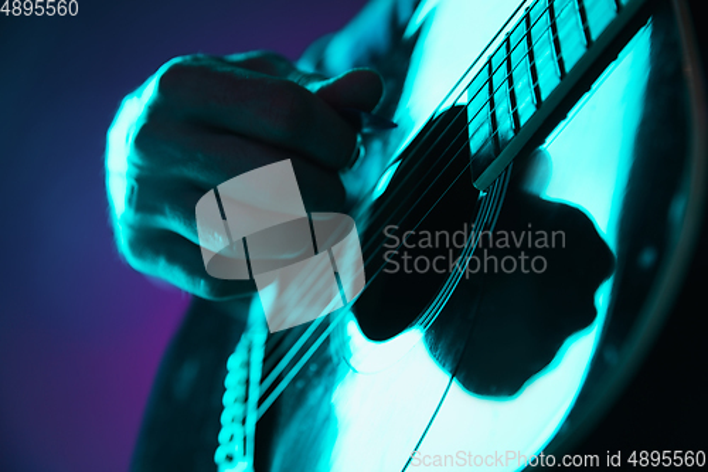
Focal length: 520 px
max dimension of the fret wire at (x=511, y=88) (m): 0.050
width of the fret wire at (x=511, y=88) in scene (m): 0.003
camera range to the fret wire at (x=511, y=88) (m): 0.279
